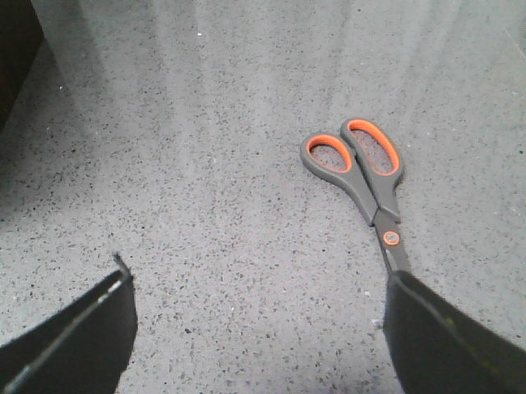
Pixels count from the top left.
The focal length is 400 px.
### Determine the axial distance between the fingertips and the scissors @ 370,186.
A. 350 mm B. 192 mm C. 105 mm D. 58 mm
B. 192 mm

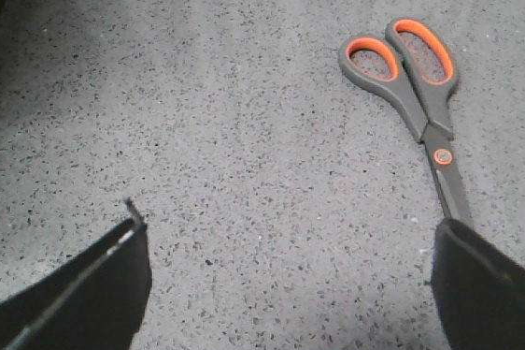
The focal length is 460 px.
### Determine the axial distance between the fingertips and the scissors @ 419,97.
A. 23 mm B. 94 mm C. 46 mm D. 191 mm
D. 191 mm

